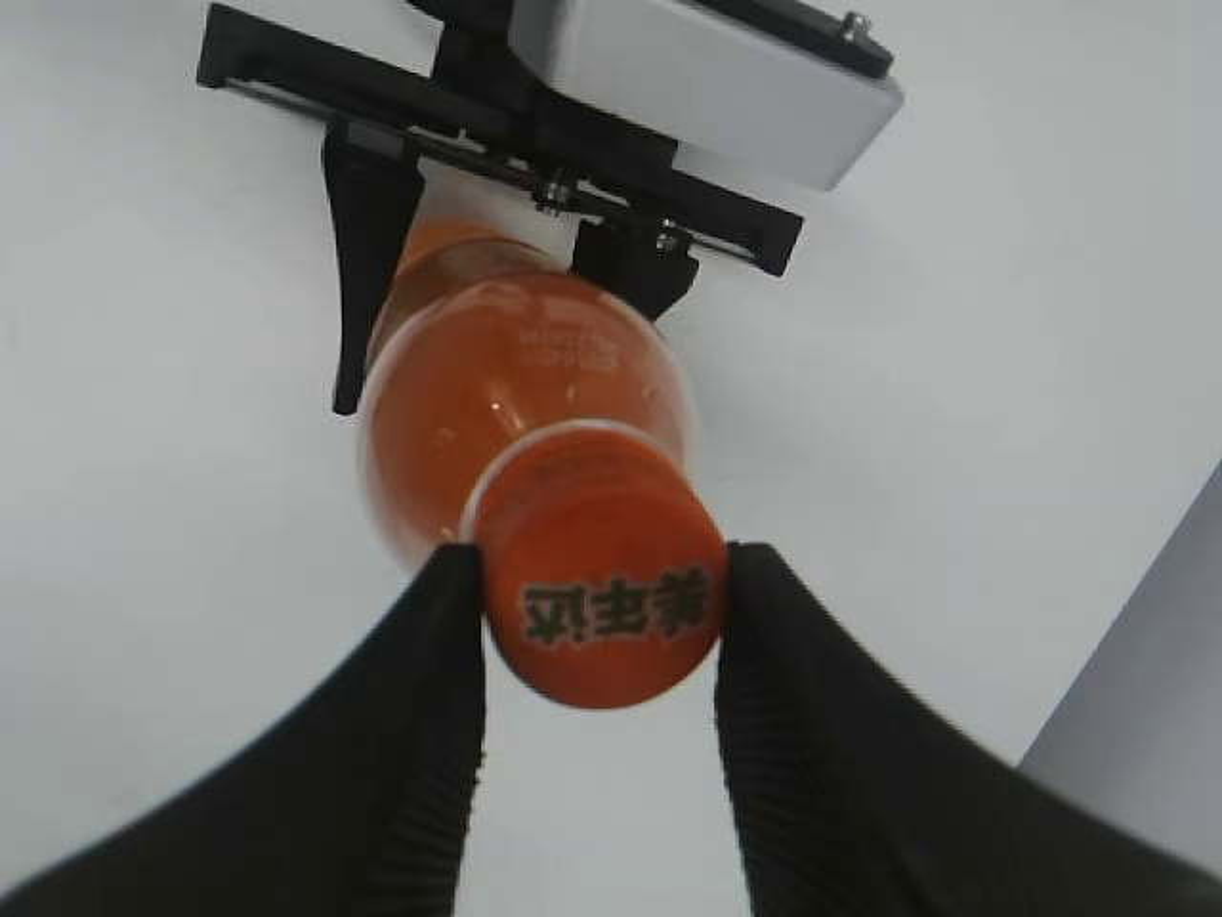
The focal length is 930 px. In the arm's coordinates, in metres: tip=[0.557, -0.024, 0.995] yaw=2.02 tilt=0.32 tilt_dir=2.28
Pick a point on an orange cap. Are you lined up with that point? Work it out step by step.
Orange cap: pixel (604, 553)
Where the gripper would land: (607, 620)
Error right in the image ≈ -0.004 m
Error up in the image ≈ 0.015 m
Image right, in the arm's axes = (cos(yaw), sin(yaw)) = (cos(2.02), sin(2.02)) = (-0.434, 0.901)
Image up, in the arm's axes = (-sin(yaw), cos(yaw)) = (-0.901, -0.434)
Move = error right × image right + error up × image up = -0.004 × (-0.434, 0.901) + 0.015 × (-0.901, -0.434) = (-0.012, -0.010) m
Goal = tip + move = (0.557, -0.024) + (-0.012, -0.010) = (0.545, -0.034) m
Length of the move = √((-0.012)² + (-0.010)²) = 0.016 m
Lined up (within 0.02 m)? 0.016 < 0.02, so yes
